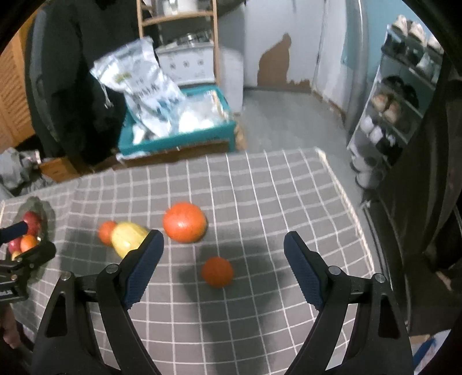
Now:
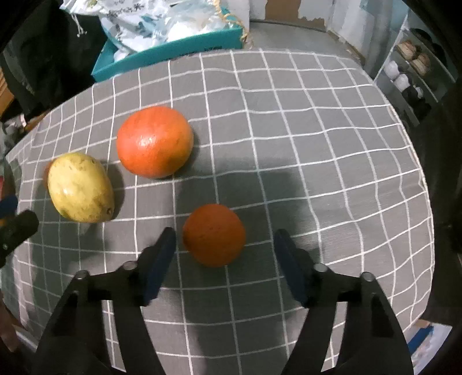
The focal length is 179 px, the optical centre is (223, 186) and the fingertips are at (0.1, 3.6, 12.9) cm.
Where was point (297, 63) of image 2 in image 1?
[271, 163]
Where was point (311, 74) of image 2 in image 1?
[279, 172]
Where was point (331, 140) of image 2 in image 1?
[286, 218]
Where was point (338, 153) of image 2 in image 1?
[290, 226]
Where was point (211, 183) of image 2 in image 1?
[215, 246]
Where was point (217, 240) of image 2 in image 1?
[220, 274]
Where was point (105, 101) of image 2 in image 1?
[142, 184]
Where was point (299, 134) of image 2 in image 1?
[266, 217]
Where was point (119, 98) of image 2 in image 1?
[153, 185]
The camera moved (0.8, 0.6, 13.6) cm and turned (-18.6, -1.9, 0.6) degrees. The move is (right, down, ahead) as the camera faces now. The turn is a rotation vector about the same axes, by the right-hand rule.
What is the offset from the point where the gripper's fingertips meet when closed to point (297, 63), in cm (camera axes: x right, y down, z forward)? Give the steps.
Same point in image 1: (271, 163)
Lens distortion: too large to triangulate
Depth ~ 18.1 cm
Right of the camera ~ 9.9 cm
Down from the camera ~ -16.5 cm
Offset = (right, down, depth) - fingertips = (9.9, -16.5, 18.1) - (0.1, 3.6, 12.9) = (9.8, -20.1, 5.2) cm
Between the fingers? no
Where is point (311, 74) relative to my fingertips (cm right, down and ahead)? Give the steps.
Same point in image 1: (279, 172)
Lens distortion: too large to triangulate
Depth ~ 17.7 cm
Right of the camera ~ 11.4 cm
Down from the camera ~ -14.5 cm
Offset = (right, down, depth) - fingertips = (11.4, -14.5, 17.7) - (0.1, 3.6, 12.9) = (11.3, -18.1, 4.8) cm
Between the fingers? no
